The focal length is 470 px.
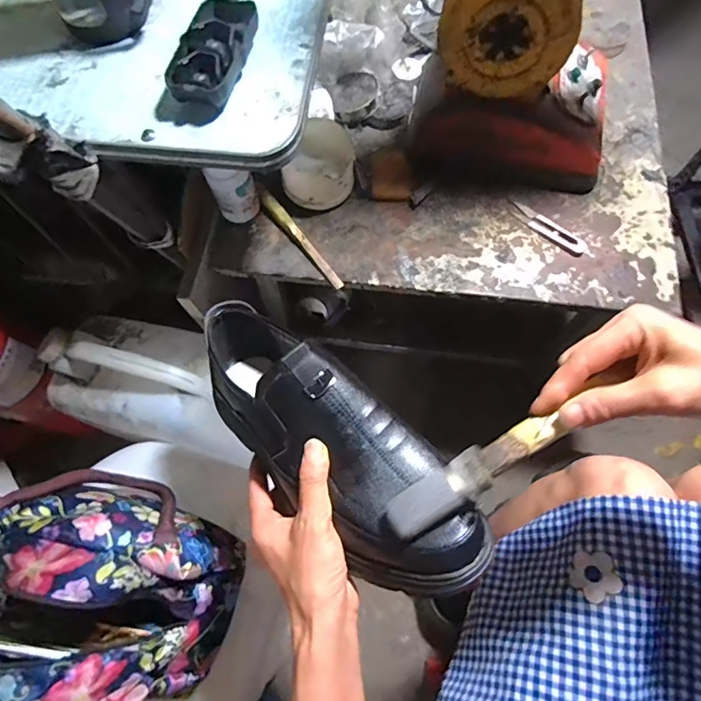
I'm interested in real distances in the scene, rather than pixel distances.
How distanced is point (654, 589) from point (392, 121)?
0.590 m

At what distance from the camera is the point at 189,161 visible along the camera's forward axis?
385 mm

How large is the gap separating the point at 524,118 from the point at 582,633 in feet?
1.658

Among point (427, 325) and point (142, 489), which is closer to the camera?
point (142, 489)

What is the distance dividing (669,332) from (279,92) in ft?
1.142

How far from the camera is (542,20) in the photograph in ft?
1.431

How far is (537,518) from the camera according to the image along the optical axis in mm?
467

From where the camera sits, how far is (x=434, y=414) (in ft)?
2.960

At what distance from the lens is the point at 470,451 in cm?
30.0

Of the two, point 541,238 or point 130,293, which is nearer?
point 541,238

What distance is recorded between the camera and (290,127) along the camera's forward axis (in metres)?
0.382

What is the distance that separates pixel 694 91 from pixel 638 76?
79.6cm

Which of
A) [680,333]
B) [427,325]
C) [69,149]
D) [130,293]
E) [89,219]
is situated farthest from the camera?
[427,325]

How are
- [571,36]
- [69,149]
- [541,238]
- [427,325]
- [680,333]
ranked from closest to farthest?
1. [680,333]
2. [69,149]
3. [571,36]
4. [541,238]
5. [427,325]

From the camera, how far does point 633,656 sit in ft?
1.179

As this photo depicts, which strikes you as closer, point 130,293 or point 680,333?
point 680,333

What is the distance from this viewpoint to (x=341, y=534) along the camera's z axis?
12.43 inches

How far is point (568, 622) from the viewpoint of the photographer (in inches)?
14.92

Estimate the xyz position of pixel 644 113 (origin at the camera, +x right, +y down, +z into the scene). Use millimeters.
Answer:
(399, -322, 635)

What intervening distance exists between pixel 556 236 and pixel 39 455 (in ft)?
2.944

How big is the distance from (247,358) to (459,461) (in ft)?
0.803

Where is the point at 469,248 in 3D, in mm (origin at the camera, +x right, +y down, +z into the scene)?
(143, -123, 562)

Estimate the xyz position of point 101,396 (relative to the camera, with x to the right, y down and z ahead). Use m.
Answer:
(-0.317, 0.059, 0.595)
